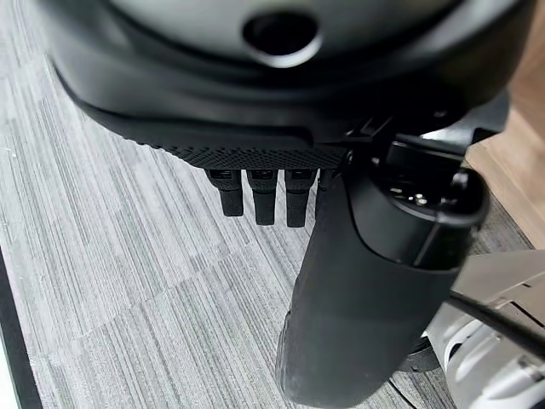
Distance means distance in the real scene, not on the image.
Operator: How long would a straight line from the spot at [241, 128] to the spot at [518, 149] be?
Robot: 25.9 inches
Operator: is the spot at [472, 31] nearer to camera compared to the spot at [173, 171]
Robot: yes
Operator: how far apart the spot at [163, 343] and the spot at [66, 316]
Robot: 10.5 inches
Operator: delta depth the spot at [66, 316] vs the spot at [518, 149]?
Robot: 4.7 inches
Operator: I want to know how far the spot at [163, 343] is from the camera.
Robot: 23.0 inches
Operator: Camera-wise, the spot at [136, 272] or the spot at [241, 128], which is closer?
Robot: the spot at [241, 128]
Operator: How far do you reckon the spot at [472, 31] is from the spot at [173, 171]?
Robot: 28.5 inches
